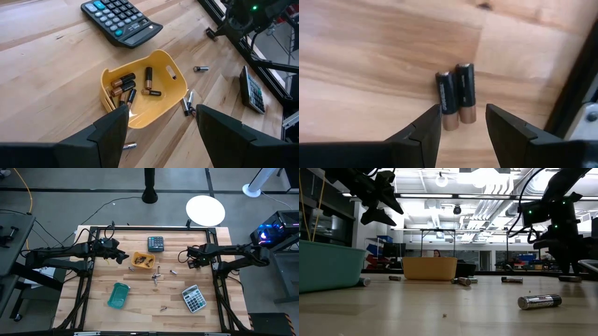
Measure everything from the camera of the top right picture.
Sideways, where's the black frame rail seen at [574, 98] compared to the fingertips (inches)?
3.9 in right
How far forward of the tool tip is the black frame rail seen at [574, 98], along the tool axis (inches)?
0.9 in
